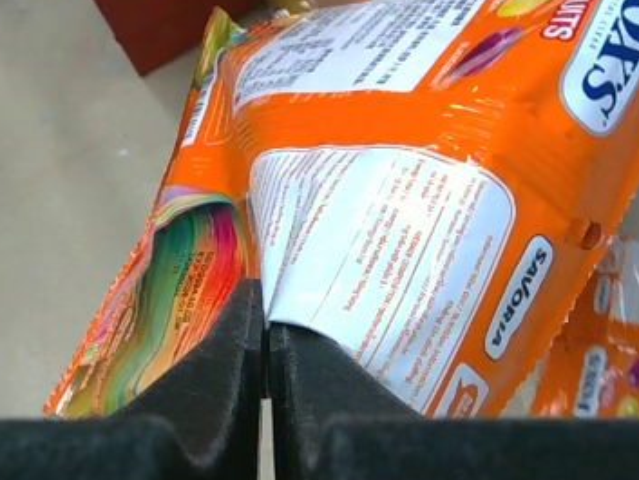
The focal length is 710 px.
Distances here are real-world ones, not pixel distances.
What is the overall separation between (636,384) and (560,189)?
0.333 metres

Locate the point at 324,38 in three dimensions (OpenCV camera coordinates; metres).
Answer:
(0.001, -0.046, 0.162)

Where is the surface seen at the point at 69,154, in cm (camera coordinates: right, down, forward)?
(-20.5, -7.0, 56.8)

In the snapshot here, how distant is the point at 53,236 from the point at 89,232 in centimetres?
3.0

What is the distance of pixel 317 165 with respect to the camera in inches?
5.22

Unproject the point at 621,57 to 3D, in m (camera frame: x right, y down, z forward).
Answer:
(0.057, -0.035, 0.137)

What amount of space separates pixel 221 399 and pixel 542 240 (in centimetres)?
6.7

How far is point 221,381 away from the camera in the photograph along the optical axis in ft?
0.296

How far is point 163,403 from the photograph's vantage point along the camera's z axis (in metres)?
0.083

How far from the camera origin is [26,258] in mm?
539

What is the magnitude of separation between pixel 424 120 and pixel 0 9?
0.630m

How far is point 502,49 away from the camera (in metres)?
0.136

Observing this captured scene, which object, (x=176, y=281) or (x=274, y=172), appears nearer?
(x=274, y=172)

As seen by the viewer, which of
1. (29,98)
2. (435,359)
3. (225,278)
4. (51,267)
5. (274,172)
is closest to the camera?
(435,359)

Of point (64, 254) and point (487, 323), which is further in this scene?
point (64, 254)

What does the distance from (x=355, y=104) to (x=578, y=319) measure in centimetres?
35.5

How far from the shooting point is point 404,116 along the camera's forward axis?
132 mm

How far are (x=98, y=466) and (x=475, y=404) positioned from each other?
0.096 meters

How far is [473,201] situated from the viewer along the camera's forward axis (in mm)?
121

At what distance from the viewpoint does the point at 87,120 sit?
1.895 ft

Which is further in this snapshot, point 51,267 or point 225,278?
point 51,267

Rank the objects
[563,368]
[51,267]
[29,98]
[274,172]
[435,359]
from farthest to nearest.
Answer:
[29,98], [51,267], [563,368], [274,172], [435,359]

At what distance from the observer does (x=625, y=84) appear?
0.138 metres
